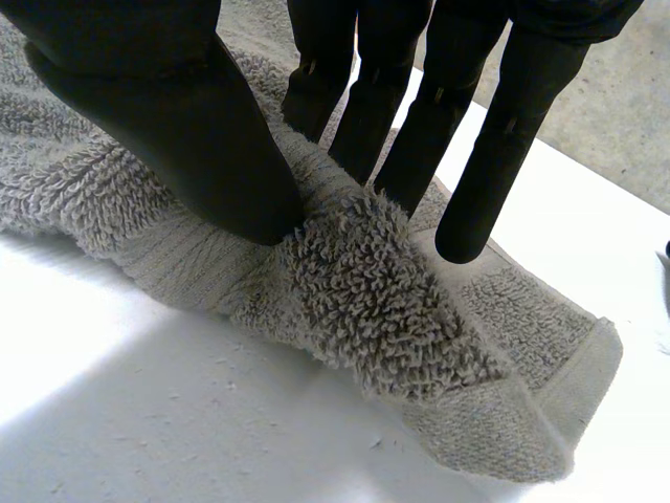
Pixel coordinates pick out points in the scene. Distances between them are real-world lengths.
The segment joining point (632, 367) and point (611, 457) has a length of 6.8 cm.
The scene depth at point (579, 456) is 14.3 cm.
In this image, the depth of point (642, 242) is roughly 35.2 cm.
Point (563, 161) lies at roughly 50.7 cm from the camera.
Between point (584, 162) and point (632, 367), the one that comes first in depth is point (632, 367).
